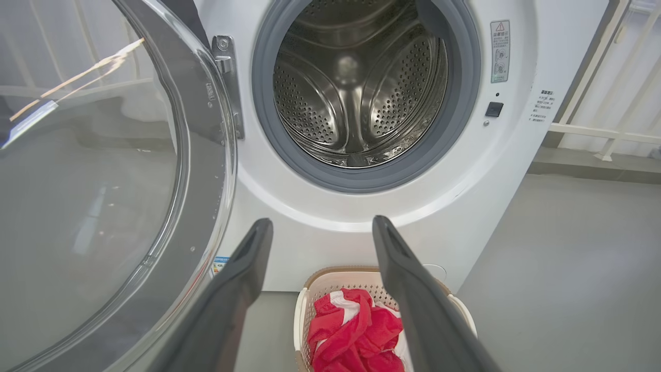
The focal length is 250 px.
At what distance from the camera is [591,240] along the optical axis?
0.882 metres

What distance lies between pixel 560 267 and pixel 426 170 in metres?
0.680

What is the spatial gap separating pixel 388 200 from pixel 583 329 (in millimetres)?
612

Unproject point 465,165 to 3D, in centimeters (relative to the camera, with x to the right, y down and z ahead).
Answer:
(25.1, -2.2, 46.3)

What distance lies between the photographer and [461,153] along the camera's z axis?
1.484 feet

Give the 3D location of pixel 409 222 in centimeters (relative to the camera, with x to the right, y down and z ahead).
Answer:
(16.3, 9.0, 51.2)

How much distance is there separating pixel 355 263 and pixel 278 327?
21.7 cm

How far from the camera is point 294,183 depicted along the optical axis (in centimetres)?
49.8

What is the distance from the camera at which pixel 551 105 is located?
0.385 m

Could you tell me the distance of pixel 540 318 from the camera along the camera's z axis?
2.010 feet

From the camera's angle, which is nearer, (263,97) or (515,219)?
(263,97)

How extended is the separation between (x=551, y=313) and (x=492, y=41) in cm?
69.5

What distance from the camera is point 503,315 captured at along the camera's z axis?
61.4cm

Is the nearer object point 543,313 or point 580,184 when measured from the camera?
point 543,313

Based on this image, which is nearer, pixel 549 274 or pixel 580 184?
pixel 549 274

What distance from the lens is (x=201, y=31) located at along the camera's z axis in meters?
0.306

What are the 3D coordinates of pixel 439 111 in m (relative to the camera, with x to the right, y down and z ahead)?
(0.192, -0.115, 0.438)

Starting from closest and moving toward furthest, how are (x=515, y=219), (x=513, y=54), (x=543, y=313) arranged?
(x=513, y=54)
(x=543, y=313)
(x=515, y=219)

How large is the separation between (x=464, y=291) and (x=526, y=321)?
0.497ft

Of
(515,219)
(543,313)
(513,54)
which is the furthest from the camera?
(515,219)

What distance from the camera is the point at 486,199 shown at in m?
0.478

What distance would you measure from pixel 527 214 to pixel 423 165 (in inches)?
33.14

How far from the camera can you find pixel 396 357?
0.457 metres
